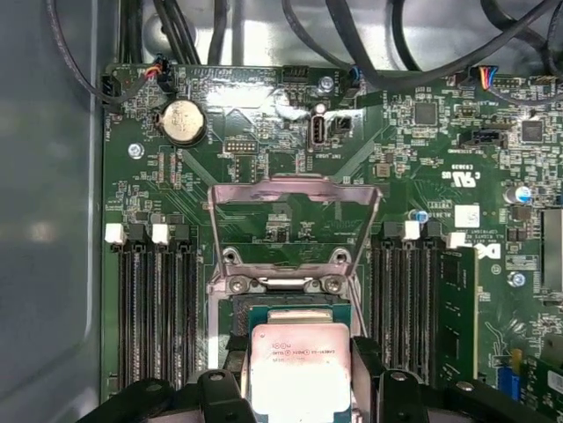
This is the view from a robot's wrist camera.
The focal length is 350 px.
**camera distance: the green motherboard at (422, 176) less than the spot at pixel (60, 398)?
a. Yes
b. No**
b

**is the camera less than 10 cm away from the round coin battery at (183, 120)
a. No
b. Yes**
a

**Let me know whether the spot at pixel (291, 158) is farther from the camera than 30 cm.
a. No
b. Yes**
a

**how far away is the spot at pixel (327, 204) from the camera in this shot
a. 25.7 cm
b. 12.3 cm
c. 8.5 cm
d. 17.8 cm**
d

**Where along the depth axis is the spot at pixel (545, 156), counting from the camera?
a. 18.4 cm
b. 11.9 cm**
a

